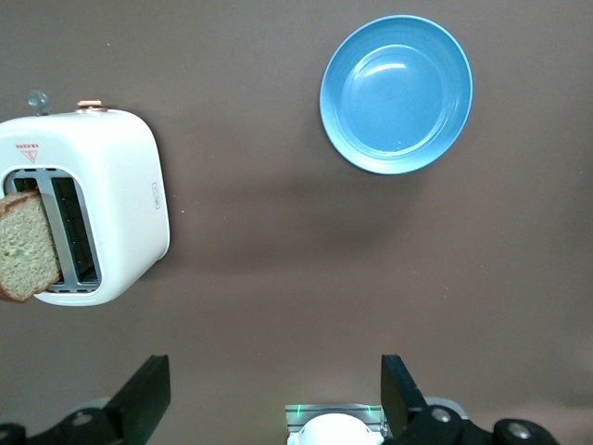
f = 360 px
**If the photo were mistakenly rotated 180 degrees and then flipped left-to-right, which side of centre would the white toaster be on, right or left?**
Left.

**Which way should the camera turn, right or left, for the white toaster to leave the frame before whatever is at the centre of the current view does?**
Right.

